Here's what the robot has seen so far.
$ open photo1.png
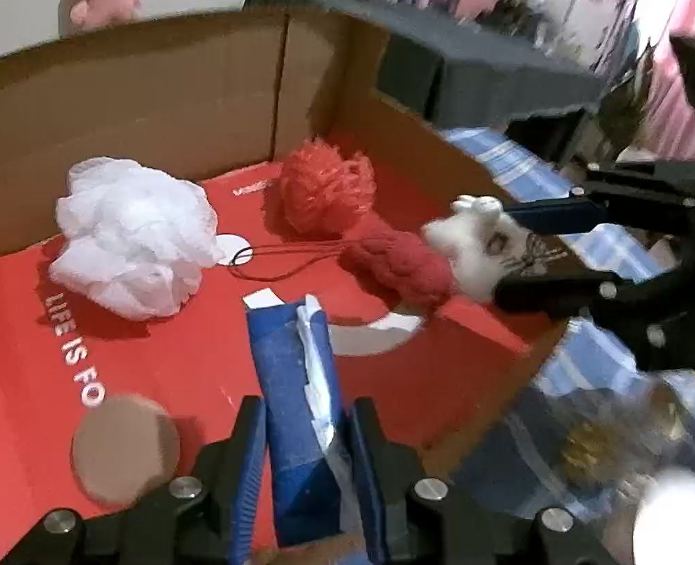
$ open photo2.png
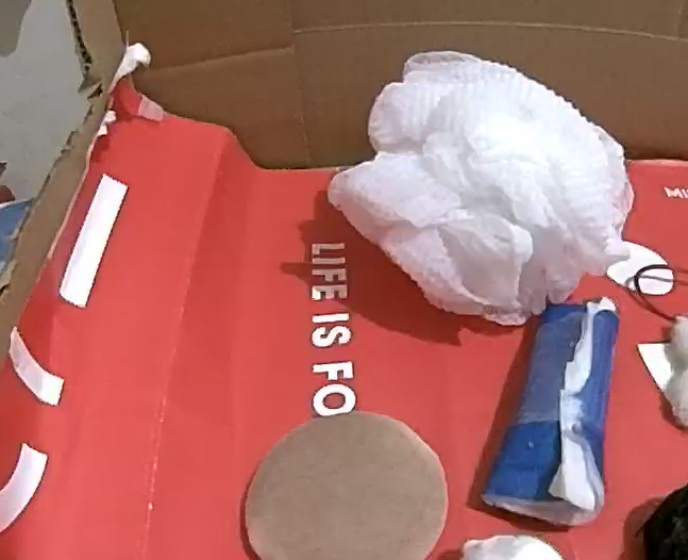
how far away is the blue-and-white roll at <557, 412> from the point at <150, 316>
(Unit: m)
0.128 m
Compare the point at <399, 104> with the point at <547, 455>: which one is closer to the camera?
the point at <547, 455>
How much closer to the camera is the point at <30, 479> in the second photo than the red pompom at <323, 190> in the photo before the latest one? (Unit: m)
0.125 m
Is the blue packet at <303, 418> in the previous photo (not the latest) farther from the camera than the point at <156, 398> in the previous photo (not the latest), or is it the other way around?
the point at <156, 398> in the previous photo (not the latest)
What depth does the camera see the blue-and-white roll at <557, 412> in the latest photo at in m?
0.169 m
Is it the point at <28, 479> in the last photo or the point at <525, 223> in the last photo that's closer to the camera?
the point at <28, 479> in the last photo
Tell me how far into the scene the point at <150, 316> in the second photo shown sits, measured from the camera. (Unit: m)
0.204 m
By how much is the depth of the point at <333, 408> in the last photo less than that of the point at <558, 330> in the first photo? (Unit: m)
0.055 m
